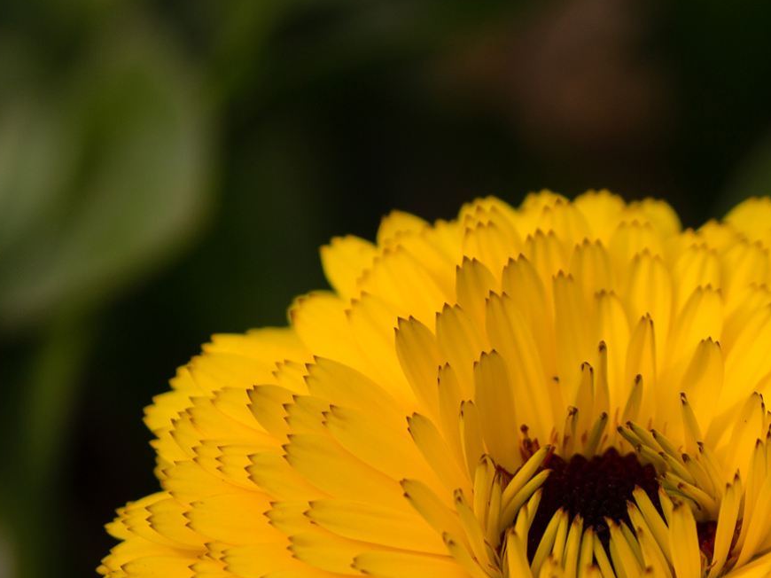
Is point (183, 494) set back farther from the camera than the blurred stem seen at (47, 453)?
nope
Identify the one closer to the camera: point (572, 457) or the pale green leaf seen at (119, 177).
point (572, 457)
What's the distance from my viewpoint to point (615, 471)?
around 5.3 in
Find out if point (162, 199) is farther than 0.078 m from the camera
yep
